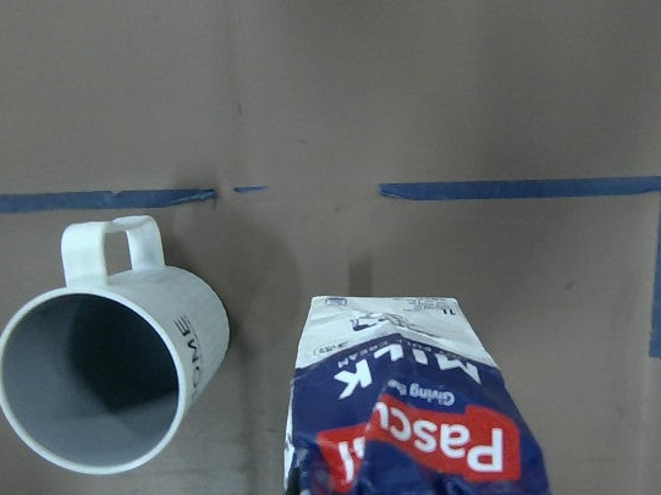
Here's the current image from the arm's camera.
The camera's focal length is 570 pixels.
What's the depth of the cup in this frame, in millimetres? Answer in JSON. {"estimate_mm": 315}
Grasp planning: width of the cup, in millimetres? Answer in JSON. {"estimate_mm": 78}
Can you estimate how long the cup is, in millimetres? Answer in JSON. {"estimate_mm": 115}
